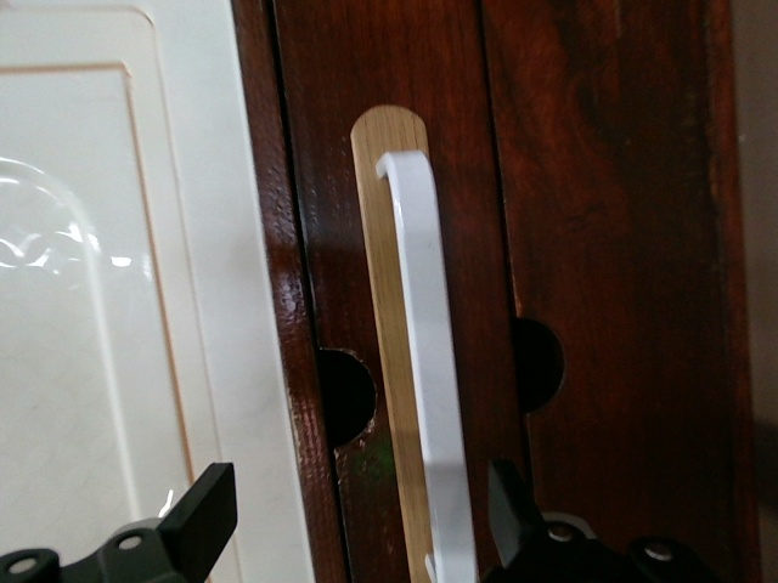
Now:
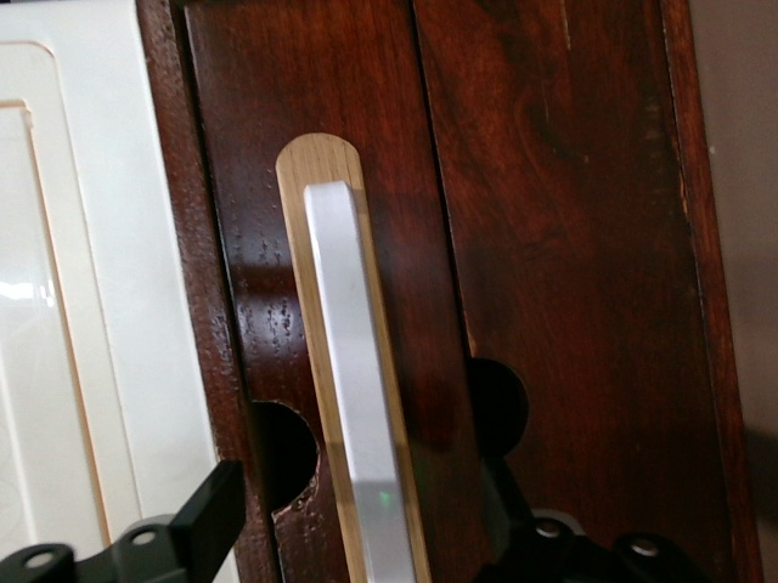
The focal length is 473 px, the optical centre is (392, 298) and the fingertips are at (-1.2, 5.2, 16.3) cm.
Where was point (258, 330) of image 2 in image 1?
[328, 284]
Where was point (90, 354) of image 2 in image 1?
[178, 300]
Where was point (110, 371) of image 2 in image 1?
[195, 316]
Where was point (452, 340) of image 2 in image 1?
[500, 302]
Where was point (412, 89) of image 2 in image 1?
[475, 68]
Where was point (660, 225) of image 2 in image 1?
[690, 205]
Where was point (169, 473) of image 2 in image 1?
[245, 409]
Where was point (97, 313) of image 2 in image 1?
[185, 263]
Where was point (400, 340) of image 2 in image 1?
[454, 299]
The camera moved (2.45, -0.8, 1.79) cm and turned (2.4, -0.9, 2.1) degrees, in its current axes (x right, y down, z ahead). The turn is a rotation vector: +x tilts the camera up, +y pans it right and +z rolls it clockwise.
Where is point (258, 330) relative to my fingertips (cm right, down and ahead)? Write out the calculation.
In image 1: (328, 284)
Lens distortion: small
With the camera's turn undone = (328, 284) rotated by (-2.4, 0.9, -2.1) degrees = (335, 306)
Parallax in x = 335 − 258 = 77 px
Pixels from centre = 335 − 392 = -57 px
Depth = (focal length × move right − pixels from centre × move ahead) / parallax = (473 × 2.45 − (-57) × 1.79) / 77 = (1158.85 − (-102.03)) / 77 = 1260.88 / 77 = 16.4 cm
Right of the camera = (x − centre x) × depth / focal length = (258 − 392) × 16.4 / 473 = -4.6 cm
Down from the camera = (y − centre y) × depth / focal length = (330 − 298) × 16.4 / 473 = 1.1 cm
From the fingertips = (right, down, depth) − fingertips = (-4.6, 1.1, 16.4) − (-1.2, 5.2, 16.3) = (-3.4, -4.1, 0.1) cm
Between the fingers? no
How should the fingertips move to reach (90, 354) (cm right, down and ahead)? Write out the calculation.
In image 1: (178, 300)
Lens distortion: small
With the camera's turn undone = (178, 300) rotated by (-2.4, 0.9, -2.1) degrees = (187, 327)
Parallax in x = 187 − 90 = 97 px
Pixels from centre = 187 − 392 = -205 px
Depth = (focal length × move right − pixels from centre × move ahead) / parallax = (473 × 2.45 − (-205) × 1.79) / 97 = (1158.85 − (-366.95)) / 97 = 1525.8 / 97 = 15.7 cm
Right of the camera = (x − centre x) × depth / focal length = (90 − 392) × 15.7 / 473 = -10.0 cm
Down from the camera = (y − centre y) × depth / focal length = (354 − 298) × 15.7 / 473 = 1.9 cm
From the fingertips = (right, down, depth) − fingertips = (-10.0, 1.9, 15.7) − (-1.2, 5.2, 16.3) = (-8.8, -3.3, -0.6) cm
Between the fingers? no
